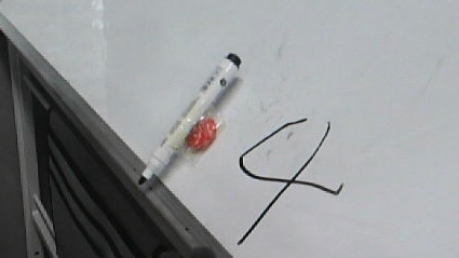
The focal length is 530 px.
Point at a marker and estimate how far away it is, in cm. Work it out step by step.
Position in the image: (217, 84)
Edges: (140, 184), (237, 57)
Size in pixels = sqrt((237 - 140)^2 + (184 - 57)^2) = 160 px
Actual size: about 13.4 cm
Distance = focal length * actual size / size in pixels = 530 * 13.4 / 160 = 44.4 cm
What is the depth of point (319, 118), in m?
0.377
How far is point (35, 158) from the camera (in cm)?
113.4
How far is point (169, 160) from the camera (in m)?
0.445
